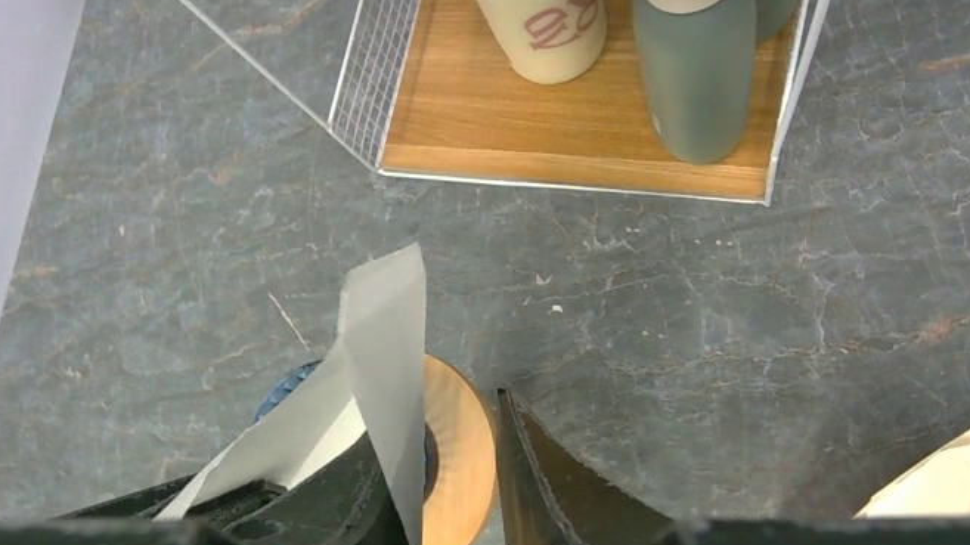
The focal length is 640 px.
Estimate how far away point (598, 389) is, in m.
0.440
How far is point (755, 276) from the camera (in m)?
0.416
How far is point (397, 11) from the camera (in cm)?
51.1
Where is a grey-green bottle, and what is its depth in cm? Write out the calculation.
Pixel: (691, 9)
Edge pixels: (641, 70), (752, 70)
Size in the image = 752 − 641 = 111 px
Real size ≈ 5.7 cm
Distance from the camera = focal length × real size / size in the image = 640 × 5.7 / 111 = 32.9 cm
